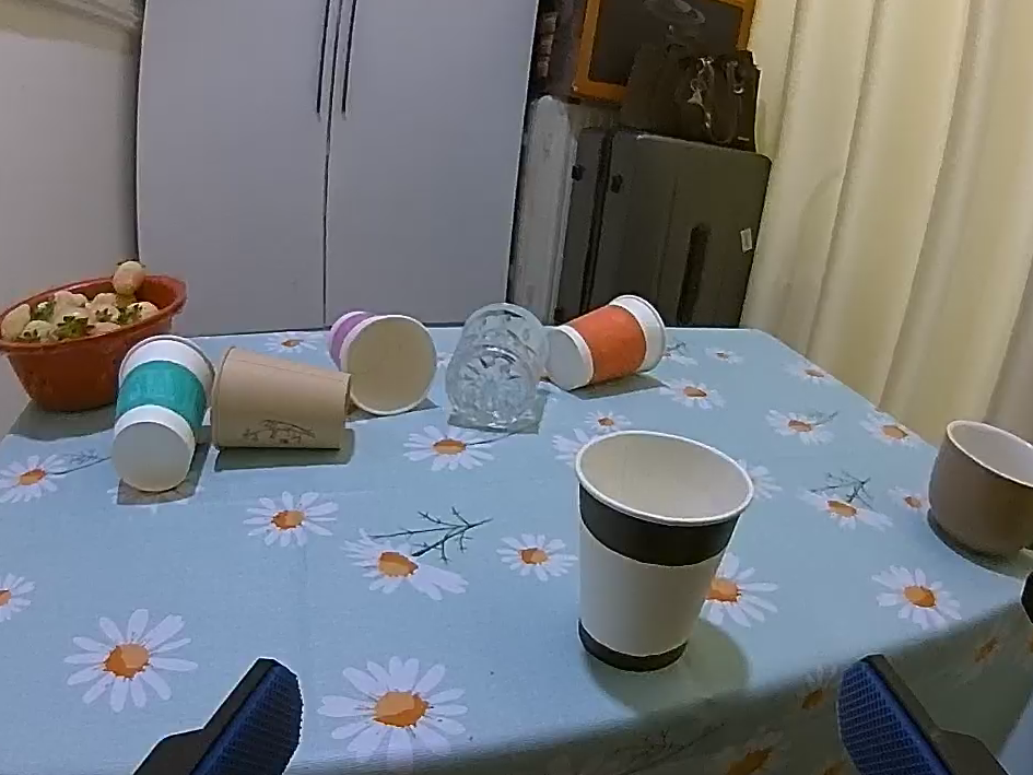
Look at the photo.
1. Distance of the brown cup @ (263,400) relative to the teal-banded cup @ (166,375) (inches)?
2.7 inches
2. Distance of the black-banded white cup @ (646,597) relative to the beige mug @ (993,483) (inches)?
10.9 inches
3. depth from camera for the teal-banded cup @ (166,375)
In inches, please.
14.5 inches
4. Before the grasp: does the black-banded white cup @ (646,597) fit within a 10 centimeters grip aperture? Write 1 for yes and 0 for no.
1
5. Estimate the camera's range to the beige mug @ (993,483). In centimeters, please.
38.6 centimeters
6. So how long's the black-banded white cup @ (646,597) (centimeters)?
10.6 centimeters
